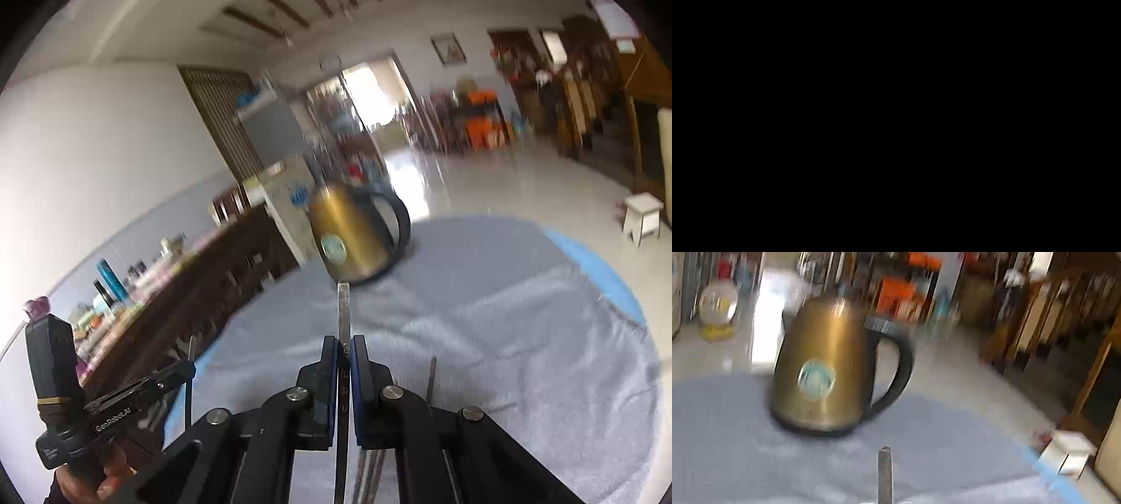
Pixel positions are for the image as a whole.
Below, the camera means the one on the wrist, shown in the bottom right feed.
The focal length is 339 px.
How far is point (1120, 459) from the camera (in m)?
1.587
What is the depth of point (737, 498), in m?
0.373
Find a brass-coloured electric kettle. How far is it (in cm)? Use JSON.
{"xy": [825, 380], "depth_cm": 47.5}
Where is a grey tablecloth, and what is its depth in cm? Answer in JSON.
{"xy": [688, 490], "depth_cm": 35.8}
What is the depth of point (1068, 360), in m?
2.795
